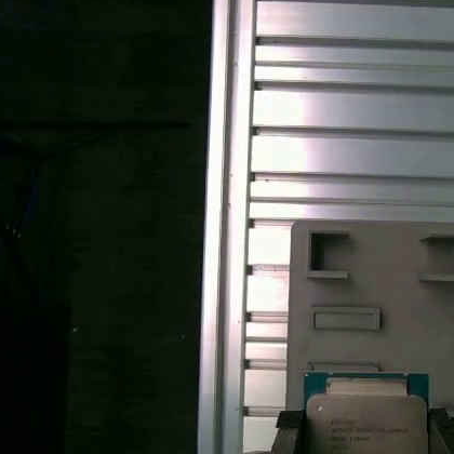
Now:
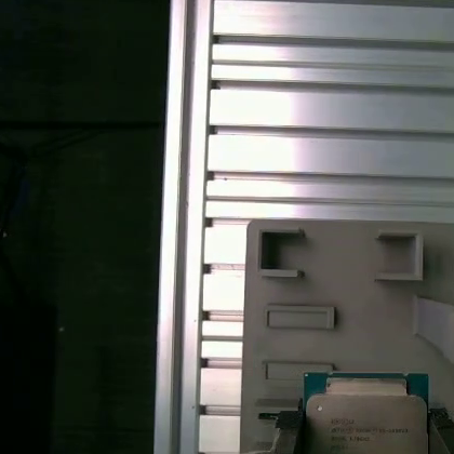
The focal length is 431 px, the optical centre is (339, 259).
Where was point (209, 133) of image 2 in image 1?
[252, 134]
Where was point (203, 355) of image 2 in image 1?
[247, 356]
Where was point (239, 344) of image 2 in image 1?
[283, 345]
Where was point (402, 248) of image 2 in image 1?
[446, 249]
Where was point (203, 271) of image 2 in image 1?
[247, 273]
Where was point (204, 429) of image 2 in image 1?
[248, 431]
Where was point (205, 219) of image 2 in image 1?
[249, 220]
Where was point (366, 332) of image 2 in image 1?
[411, 333]
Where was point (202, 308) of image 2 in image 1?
[246, 309]
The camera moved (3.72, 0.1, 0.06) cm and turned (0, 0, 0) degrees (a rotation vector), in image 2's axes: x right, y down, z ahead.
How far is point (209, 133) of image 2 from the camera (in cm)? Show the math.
Same point in image 1: (252, 134)
Lens distortion: small
Corrected for the turn = (252, 134) rotated by (0, 0, 0) degrees = (252, 134)
Disparity in x = 252 − 209 = 43 px
Pixels from centre = 252 − 339 = -87 px
Depth = (focal length × move right − pixels from centre × move ahead) ÷ disparity = (431 × 3.72 − (-87) × 0.06) ÷ 43 = (1603.32 − (-5.22)) ÷ 43 = 1608.54 ÷ 43 = 37.4 cm
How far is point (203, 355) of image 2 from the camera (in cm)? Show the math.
Same point in image 1: (247, 356)
Lens distortion: small
Corrected for the turn = (247, 356) rotated by (0, 0, 0) degrees = (247, 356)
Disparity in x = 247 − 203 = 44 px
Pixels from centre = 247 − 339 = -92 px
Depth = (focal length × move right − pixels from centre × move ahead) ÷ disparity = (431 × 3.72 − (-92) × 0.06) ÷ 44 = (1603.32 − (-5.52)) ÷ 44 = 1608.84 ÷ 44 = 36.6 cm
